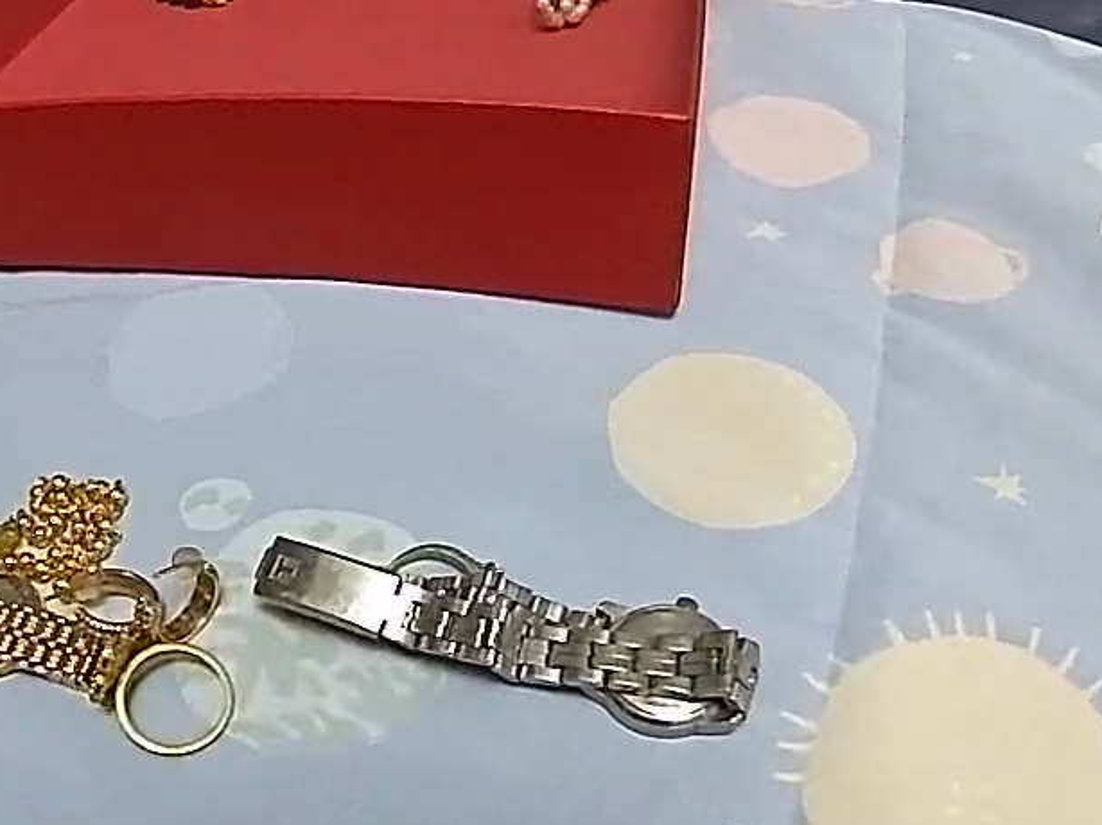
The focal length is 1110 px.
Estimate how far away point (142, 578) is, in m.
0.20
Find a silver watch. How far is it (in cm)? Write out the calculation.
Pixel: (521, 625)
Edges: (256, 565), (754, 689)
Apparent size = √((754 − 256)² + (689 − 565)²) = 513 px
Real size ≈ 8.7 cm
Distance from the camera = focal length × real size ÷ apparent size = 1110 × 8.7 ÷ 513 = 18.8 cm
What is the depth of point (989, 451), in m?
0.20
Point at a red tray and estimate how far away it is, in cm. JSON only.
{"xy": [252, 212], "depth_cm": 23.8}
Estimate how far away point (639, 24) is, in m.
0.32
